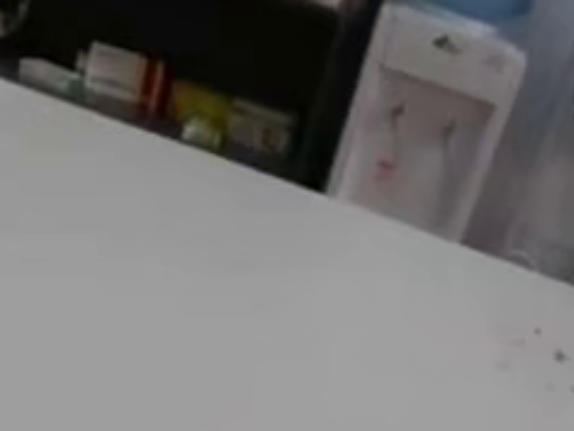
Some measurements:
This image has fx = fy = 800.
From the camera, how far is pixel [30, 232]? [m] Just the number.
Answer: 0.49
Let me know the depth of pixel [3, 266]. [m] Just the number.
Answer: 0.45
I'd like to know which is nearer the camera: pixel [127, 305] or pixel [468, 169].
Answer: pixel [127, 305]
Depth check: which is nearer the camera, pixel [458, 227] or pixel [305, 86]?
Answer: pixel [458, 227]
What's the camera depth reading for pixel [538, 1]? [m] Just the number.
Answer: 1.81
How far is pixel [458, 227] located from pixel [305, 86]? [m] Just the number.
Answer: 0.57
